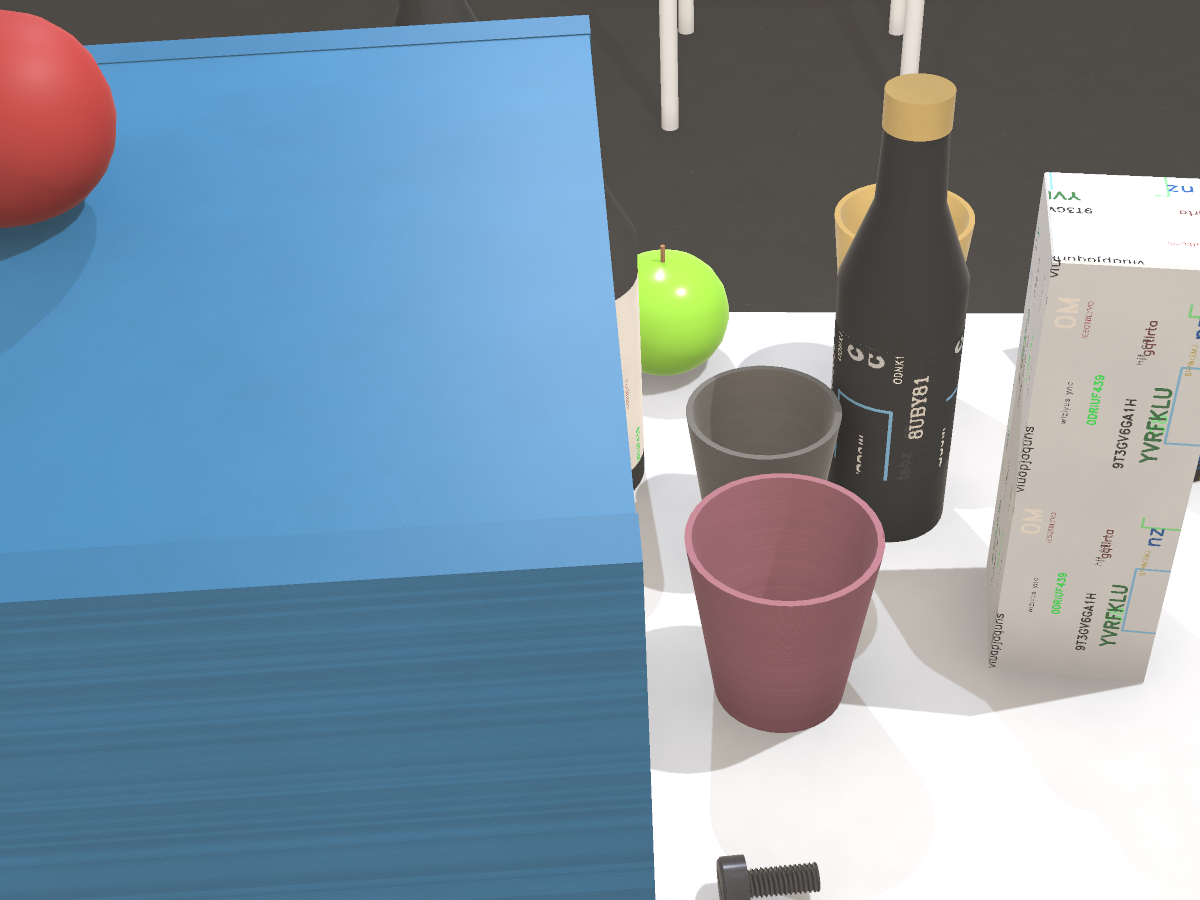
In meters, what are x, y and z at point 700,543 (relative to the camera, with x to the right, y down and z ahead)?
(0.043, 0.040, 0.679)

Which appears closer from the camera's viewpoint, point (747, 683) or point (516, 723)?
point (516, 723)

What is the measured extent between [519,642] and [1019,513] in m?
0.374

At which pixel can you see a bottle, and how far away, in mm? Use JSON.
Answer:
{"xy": [902, 319], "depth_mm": 704}

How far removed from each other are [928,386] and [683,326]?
0.576ft

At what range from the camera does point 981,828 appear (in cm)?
64.7

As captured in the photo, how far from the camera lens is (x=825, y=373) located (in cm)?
90.1

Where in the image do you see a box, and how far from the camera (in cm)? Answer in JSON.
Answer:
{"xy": [1098, 428], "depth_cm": 62.4}

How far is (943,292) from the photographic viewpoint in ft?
2.300

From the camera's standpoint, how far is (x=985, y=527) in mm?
792

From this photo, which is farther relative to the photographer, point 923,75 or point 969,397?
point 969,397

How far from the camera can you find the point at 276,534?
13.27 inches

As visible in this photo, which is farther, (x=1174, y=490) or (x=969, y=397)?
(x=969, y=397)

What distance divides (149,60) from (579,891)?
316 millimetres

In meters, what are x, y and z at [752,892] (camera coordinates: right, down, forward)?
(0.059, 0.172, 0.612)

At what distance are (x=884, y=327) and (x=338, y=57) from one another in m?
0.292

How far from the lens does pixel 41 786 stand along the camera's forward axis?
35.9 centimetres

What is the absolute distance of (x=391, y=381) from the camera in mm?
380

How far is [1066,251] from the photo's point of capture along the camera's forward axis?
58.6cm
